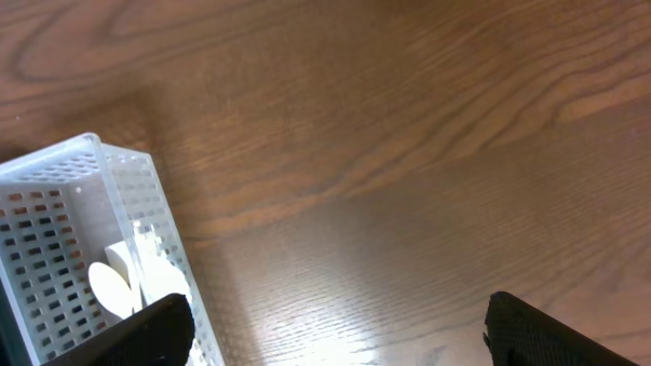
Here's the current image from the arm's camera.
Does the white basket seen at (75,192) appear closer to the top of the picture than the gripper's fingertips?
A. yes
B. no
A
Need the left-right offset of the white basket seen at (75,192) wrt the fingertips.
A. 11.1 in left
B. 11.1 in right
A
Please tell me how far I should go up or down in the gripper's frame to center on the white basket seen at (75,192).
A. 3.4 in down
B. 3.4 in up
A
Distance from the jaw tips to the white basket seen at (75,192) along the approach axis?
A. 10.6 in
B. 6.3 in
A
